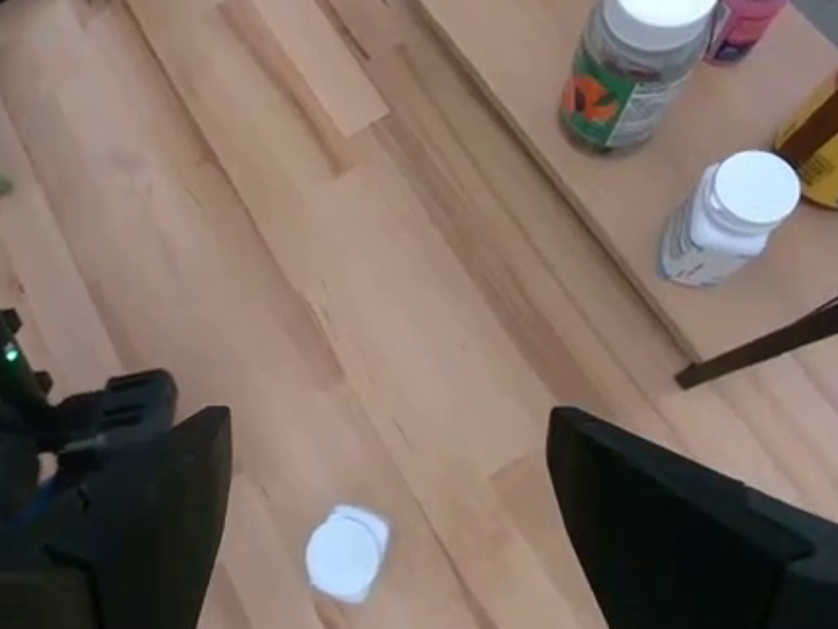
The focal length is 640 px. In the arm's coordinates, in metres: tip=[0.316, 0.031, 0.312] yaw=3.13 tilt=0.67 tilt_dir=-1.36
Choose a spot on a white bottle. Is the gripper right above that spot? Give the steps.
White bottle: at (744, 196)
Spot straight below the gripper: (440, 492)
Error right in the image ≈ 0.156 m
Error up in the image ≈ 0.134 m
Image right, in the arm's axes = (cos(yaw), sin(yaw)) = (cos(3.13), sin(3.13)) = (-1.000, 0.012)
Image up, in the arm's axes = (-sin(yaw), cos(yaw)) = (-0.012, -1.000)
Move = error right × image right + error up × image up = 0.156 × (-1.000, 0.012) + 0.134 × (-0.012, -1.000) = (-0.158, -0.132) m
New position = tip + move = (0.316, 0.031) + (-0.158, -0.132) = (0.158, -0.101) m
Length of the move = √((-0.158)² + (-0.132)²) = 0.206 m
Lined up (within 0.02 m)? 0.206 ≥ 0.02, so no
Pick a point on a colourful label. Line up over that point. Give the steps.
Colourful label: at (613, 104)
Spot straight below the gripper: (440, 492)
Error right in the image ≈ 0.110 m
Error up in the image ≈ 0.208 m
Image right, in the arm's axes = (cos(yaw), sin(yaw)) = (cos(3.13), sin(3.13)) = (-1.000, 0.012)
Image up, in the arm's axes = (-sin(yaw), cos(yaw)) = (-0.012, -1.000)
Move = error right × image right + error up × image up = 0.110 × (-1.000, 0.012) + 0.208 × (-0.012, -1.000) = (-0.112, -0.207) m
New position = tip + move = (0.316, 0.031) + (-0.112, -0.207) = (0.204, -0.176) m
Length of the move = √((-0.112)² + (-0.207)²) = 0.235 m
Lined up before moving (within 0.02 m)? 0.235 ≥ 0.02, so no
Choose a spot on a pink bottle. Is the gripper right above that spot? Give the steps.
Pink bottle: at (744, 2)
Spot straight below the gripper: (440, 492)
Error right in the image ≈ 0.191 m
Error up in the image ≈ 0.271 m
Image right, in the arm's axes = (cos(yaw), sin(yaw)) = (cos(3.13), sin(3.13)) = (-1.000, 0.012)
Image up, in the arm's axes = (-sin(yaw), cos(yaw)) = (-0.012, -1.000)
Move = error right × image right + error up × image up = 0.191 × (-1.000, 0.012) + 0.271 × (-0.012, -1.000) = (-0.194, -0.269) m
New position = tip + move = (0.316, 0.031) + (-0.194, -0.269) = (0.122, -0.238) m
Length of the move = √((-0.194)² + (-0.269)²) = 0.332 m
Lined up (within 0.02 m)? 0.332 ≥ 0.02, so no
